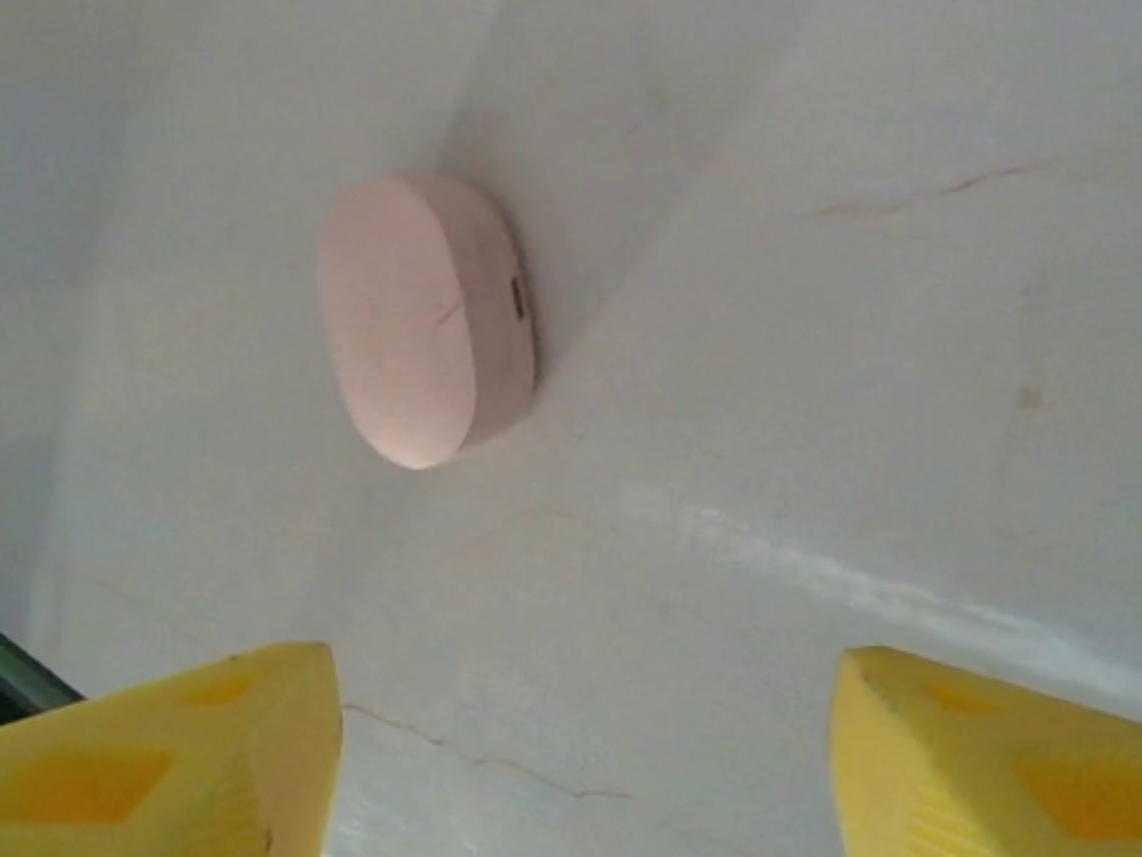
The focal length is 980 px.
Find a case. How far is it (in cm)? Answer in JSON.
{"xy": [425, 319], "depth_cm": 19.6}
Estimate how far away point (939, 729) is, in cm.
7.3
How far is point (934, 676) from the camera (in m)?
0.082
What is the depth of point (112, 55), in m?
0.277
